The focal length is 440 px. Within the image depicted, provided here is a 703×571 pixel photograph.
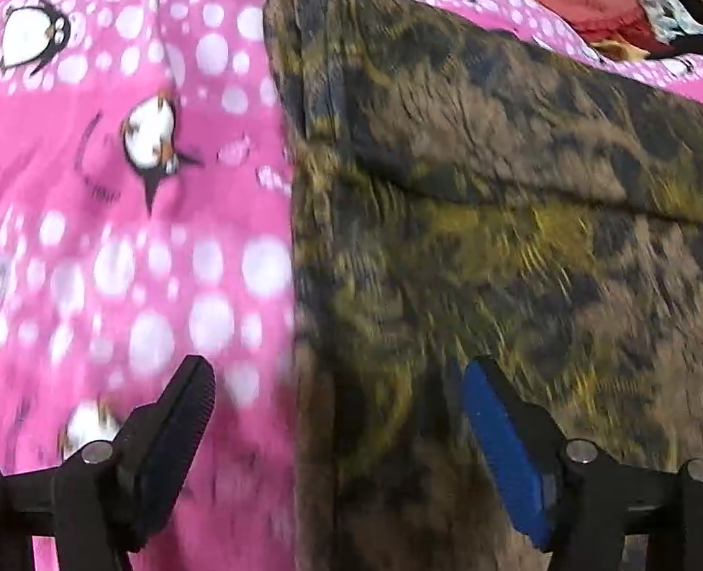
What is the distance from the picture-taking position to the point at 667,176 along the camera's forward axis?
0.220 m

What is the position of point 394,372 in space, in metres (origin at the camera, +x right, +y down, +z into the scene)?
(0.015, 0.030, 0.150)

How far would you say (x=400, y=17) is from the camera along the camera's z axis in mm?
190

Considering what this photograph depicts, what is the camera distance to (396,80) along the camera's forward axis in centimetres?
19.2

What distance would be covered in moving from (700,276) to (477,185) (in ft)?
0.596

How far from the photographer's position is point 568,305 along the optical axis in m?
0.197

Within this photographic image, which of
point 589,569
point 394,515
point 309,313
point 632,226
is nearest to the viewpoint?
point 589,569

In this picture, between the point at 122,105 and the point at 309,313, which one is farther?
the point at 122,105

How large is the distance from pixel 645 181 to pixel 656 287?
0.063 m

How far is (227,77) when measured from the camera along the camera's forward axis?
0.630ft

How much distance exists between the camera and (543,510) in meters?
0.068

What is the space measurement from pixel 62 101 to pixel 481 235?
218mm

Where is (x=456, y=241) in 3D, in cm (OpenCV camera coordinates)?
(4.8, -1.9, 19.6)

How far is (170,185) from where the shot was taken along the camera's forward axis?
0.547ft

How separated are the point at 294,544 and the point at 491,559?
0.244 ft

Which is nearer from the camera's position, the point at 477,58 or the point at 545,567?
the point at 545,567

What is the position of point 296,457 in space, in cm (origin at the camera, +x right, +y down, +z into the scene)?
(-1.7, 5.4, 13.0)

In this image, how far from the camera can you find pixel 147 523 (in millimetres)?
66

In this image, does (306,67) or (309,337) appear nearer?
(309,337)

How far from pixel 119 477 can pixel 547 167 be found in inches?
8.61

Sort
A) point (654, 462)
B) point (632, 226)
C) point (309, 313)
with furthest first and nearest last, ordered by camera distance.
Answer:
point (632, 226)
point (654, 462)
point (309, 313)

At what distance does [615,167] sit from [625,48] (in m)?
0.518

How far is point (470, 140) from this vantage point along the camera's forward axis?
0.649ft
